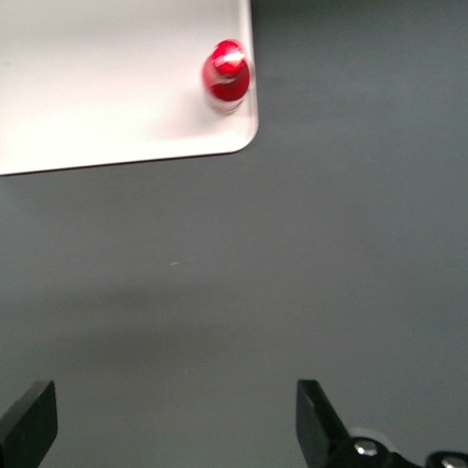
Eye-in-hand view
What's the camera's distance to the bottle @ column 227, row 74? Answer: 0.424 metres from the camera.
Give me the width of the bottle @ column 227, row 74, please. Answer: roughly 0.053 metres
